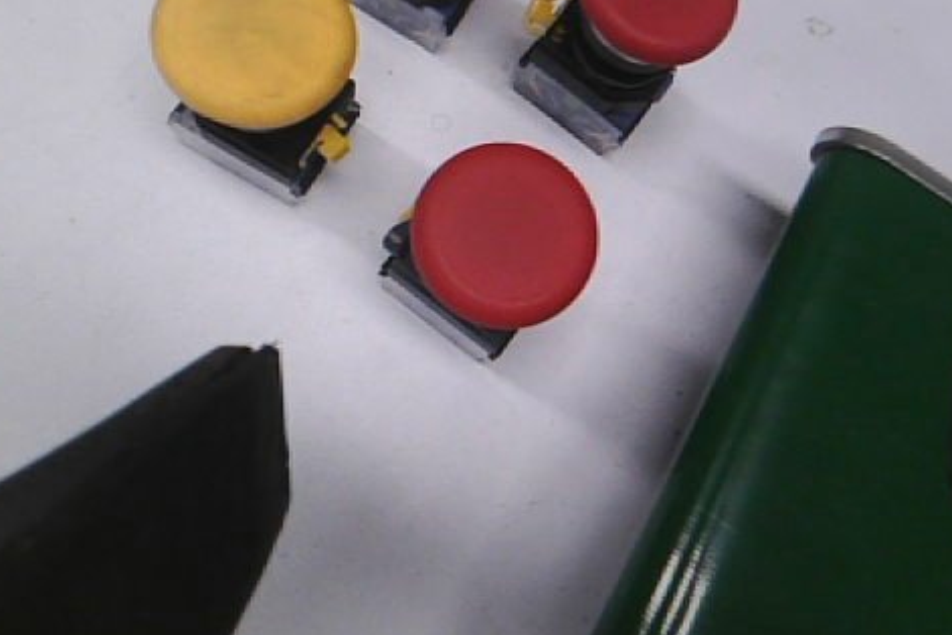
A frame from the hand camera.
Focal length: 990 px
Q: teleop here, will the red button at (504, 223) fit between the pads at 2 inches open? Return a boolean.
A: true
